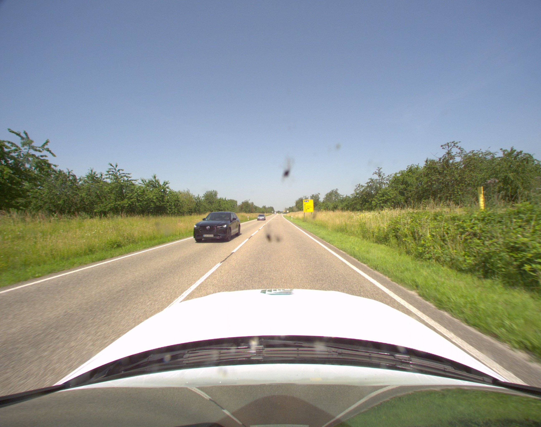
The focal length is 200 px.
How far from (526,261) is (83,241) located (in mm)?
14324

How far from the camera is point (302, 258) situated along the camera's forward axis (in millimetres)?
6926

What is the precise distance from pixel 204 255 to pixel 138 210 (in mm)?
27775

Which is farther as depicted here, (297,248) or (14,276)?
(297,248)

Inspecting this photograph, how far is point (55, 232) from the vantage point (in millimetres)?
9427

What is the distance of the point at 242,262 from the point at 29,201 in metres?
23.2

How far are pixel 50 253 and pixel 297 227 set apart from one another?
1779 centimetres

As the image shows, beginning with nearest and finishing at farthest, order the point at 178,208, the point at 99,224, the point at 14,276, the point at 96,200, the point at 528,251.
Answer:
the point at 528,251, the point at 14,276, the point at 99,224, the point at 96,200, the point at 178,208

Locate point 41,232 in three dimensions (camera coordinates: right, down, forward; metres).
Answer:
(-10.22, 0.88, 8.87)

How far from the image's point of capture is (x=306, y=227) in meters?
19.8

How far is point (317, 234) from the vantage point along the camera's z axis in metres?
13.6

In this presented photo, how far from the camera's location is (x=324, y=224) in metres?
20.3

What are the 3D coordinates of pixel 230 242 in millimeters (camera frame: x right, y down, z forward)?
(-2360, 1604, 10986)

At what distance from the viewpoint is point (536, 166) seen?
74.4 ft

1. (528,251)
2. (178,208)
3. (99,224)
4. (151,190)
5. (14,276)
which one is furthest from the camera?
(178,208)

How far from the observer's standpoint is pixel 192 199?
58.4 meters

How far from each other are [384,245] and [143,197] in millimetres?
27667

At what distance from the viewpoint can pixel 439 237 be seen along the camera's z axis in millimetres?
6120

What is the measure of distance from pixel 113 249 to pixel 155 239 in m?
4.17

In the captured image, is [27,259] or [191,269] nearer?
[191,269]

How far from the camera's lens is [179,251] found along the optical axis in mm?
8504

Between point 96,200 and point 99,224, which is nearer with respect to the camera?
point 99,224

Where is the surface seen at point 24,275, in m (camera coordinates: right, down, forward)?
(-6.16, 1.54, 4.99)
